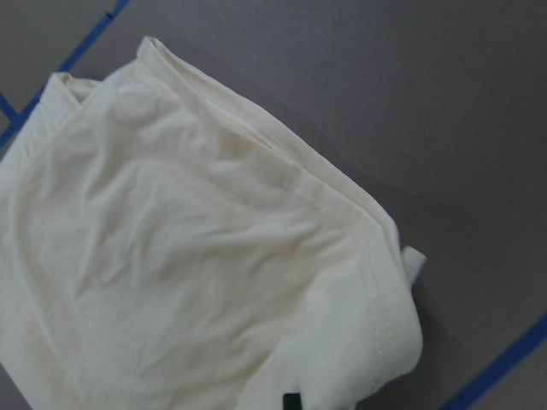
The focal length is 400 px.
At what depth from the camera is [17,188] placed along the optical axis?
0.324 m

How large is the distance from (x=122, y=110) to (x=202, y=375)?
0.685 feet

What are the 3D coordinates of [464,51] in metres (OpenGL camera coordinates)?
(0.131, 0.105, -0.271)

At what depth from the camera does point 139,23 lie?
33.9cm

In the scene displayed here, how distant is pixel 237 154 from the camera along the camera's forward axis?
0.917 ft

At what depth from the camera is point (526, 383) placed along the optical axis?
237 mm

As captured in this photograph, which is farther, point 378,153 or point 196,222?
point 196,222

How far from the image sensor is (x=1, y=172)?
0.338 metres

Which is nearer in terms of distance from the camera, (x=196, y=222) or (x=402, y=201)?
(x=402, y=201)

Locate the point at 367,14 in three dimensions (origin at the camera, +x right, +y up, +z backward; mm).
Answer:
(68, 140, -292)

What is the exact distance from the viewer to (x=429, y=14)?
0.280 metres

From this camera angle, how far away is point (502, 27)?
0.875ft

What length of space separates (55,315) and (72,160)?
0.418ft

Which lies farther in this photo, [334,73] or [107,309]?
[107,309]

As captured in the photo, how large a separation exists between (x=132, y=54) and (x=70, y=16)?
8.1 cm

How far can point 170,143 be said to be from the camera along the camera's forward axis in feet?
0.974

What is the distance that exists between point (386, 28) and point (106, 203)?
9.65 inches

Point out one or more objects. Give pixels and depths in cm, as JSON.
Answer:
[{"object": "fabric", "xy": [171, 256], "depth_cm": 30.8}]
